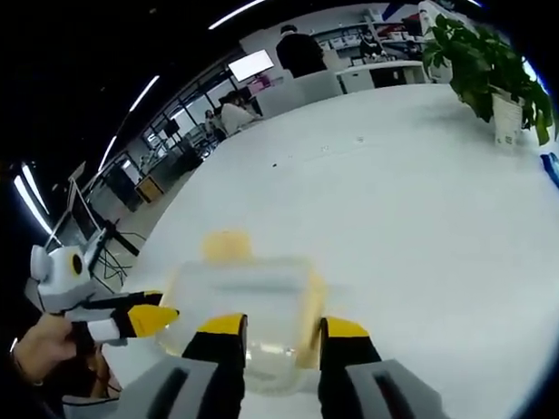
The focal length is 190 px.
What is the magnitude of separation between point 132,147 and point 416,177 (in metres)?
6.70

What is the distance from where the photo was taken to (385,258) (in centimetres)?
17.7

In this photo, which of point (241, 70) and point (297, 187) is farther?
point (241, 70)

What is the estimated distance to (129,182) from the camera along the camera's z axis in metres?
4.53

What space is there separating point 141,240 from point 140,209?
7.773 feet

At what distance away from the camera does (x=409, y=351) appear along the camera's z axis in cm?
10.0

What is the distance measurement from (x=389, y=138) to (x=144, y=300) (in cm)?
49.1

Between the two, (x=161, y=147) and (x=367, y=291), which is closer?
(x=367, y=291)

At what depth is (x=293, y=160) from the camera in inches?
16.50

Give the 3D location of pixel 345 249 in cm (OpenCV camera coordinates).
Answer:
(7.6, 4.6, 20.8)

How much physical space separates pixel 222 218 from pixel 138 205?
20.225ft

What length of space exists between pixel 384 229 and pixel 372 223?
0.060 feet

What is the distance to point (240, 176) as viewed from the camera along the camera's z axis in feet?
1.61

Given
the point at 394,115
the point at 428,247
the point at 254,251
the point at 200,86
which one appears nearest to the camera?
the point at 428,247

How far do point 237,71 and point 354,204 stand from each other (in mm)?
2926

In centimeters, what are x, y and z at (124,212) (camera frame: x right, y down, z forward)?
(-474.0, -2.1, 446.3)

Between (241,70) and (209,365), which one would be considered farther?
(241,70)

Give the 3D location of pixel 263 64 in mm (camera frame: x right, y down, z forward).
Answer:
(-237, -2152, 2226)

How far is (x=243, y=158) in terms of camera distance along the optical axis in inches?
23.12

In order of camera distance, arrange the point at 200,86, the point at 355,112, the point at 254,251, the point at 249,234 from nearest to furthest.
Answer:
the point at 254,251 < the point at 249,234 < the point at 355,112 < the point at 200,86

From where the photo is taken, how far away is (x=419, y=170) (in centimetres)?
23.2

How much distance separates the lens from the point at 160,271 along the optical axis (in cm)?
36.2

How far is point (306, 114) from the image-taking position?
2.153 ft
